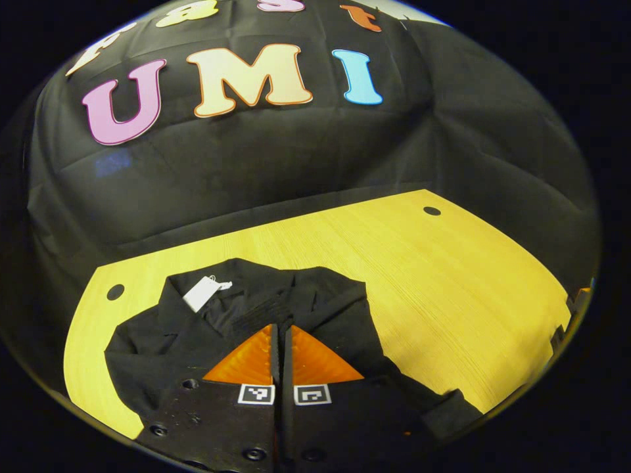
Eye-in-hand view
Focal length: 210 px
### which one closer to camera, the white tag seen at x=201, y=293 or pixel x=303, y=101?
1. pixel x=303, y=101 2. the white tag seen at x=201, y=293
2. the white tag seen at x=201, y=293

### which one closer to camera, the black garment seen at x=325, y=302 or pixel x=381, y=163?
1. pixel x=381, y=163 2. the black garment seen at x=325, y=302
2. the black garment seen at x=325, y=302

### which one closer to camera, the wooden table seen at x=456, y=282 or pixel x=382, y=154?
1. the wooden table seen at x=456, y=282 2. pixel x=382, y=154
1. the wooden table seen at x=456, y=282

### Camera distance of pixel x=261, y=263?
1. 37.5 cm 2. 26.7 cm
1. 37.5 cm

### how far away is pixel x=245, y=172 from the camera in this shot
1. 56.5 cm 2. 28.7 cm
1. 56.5 cm

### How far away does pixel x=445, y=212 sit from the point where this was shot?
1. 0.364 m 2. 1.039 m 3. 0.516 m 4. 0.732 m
3. 0.516 m

